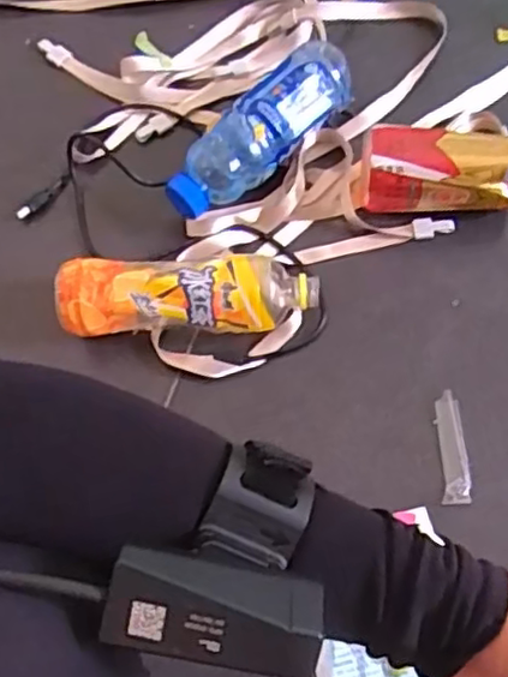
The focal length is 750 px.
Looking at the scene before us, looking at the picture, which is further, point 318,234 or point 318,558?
point 318,234

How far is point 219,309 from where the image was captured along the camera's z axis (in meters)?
0.612

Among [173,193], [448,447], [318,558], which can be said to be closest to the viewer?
[318,558]

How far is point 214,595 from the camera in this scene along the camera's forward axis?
0.757ft

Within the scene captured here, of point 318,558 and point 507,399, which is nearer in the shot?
point 318,558

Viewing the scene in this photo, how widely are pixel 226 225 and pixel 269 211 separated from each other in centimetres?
4.1

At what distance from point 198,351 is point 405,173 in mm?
234

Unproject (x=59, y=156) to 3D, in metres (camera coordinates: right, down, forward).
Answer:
(-0.180, -0.169, 0.733)

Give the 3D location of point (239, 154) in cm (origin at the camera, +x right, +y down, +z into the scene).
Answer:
(-1.1, -16.3, 68.5)

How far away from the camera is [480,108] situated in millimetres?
741

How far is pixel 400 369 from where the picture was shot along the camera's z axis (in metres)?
0.625

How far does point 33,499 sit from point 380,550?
0.411 ft

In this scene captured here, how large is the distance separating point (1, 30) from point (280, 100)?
1.161 feet

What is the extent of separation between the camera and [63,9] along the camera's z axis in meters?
0.845

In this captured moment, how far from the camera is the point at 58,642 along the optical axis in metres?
0.241

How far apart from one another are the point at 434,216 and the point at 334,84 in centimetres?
15.5

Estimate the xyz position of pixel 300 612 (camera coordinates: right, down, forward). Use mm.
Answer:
(15, 86, 230)

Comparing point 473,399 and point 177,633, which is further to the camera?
point 473,399

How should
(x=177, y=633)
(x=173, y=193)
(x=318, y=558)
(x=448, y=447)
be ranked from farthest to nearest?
(x=173, y=193)
(x=448, y=447)
(x=318, y=558)
(x=177, y=633)

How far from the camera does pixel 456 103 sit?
2.414 feet

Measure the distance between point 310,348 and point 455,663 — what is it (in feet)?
1.300

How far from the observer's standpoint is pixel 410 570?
0.879 ft

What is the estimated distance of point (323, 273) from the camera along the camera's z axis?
0.679 meters
